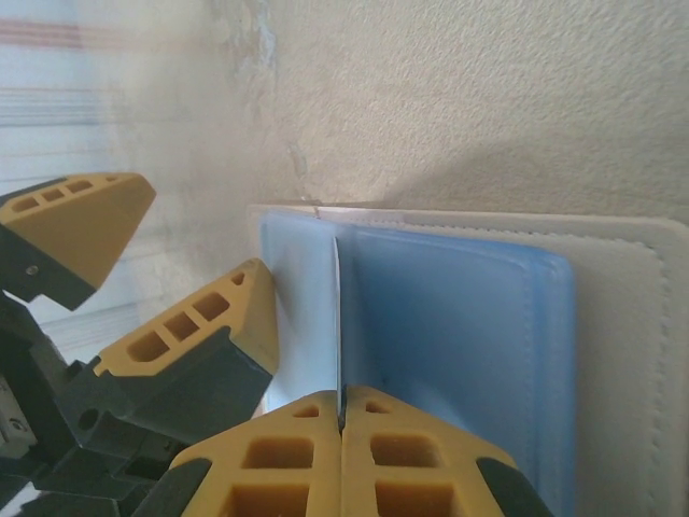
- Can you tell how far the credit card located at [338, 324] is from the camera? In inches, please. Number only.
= 4.6
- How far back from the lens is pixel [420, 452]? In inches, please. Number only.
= 2.8
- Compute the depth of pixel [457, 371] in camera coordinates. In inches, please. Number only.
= 3.7
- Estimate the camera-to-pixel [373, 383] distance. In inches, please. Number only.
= 4.7
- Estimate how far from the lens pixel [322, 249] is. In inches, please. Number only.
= 5.1
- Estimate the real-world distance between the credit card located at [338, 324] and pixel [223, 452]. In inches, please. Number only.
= 2.2
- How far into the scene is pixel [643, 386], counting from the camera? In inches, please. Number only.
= 2.6
